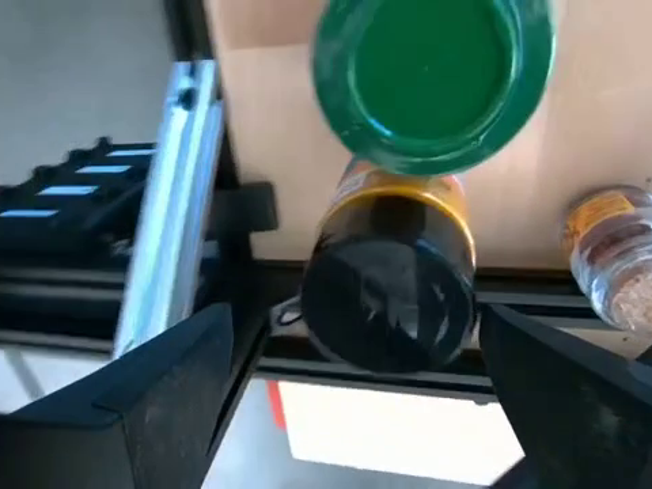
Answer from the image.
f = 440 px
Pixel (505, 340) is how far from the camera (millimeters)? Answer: Roughly 93 millimeters
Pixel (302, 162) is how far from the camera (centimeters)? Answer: Roughly 21.5 centimeters
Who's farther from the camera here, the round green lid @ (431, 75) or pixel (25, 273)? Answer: Pixel (25, 273)
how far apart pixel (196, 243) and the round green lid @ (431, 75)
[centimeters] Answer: Roughly 12.6 centimeters
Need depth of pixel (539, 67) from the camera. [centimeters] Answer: Roughly 8.3 centimeters
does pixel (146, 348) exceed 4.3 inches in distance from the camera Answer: No
